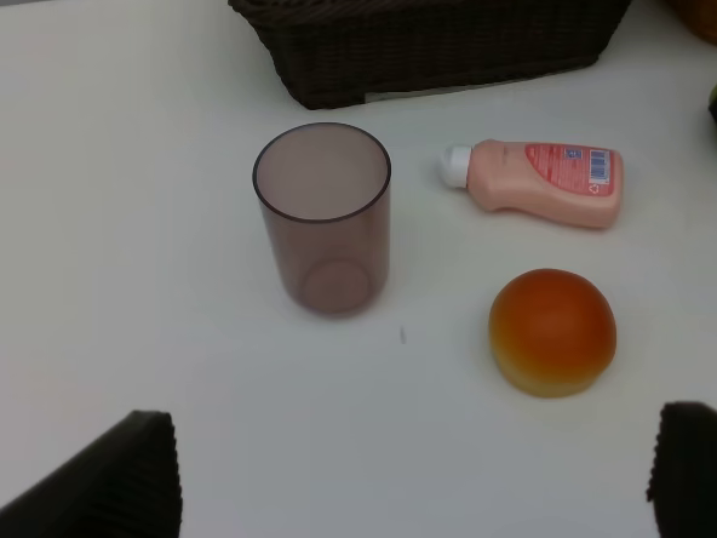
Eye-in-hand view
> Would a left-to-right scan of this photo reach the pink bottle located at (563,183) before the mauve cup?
No.
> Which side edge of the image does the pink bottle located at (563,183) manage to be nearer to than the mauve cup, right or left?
Right.
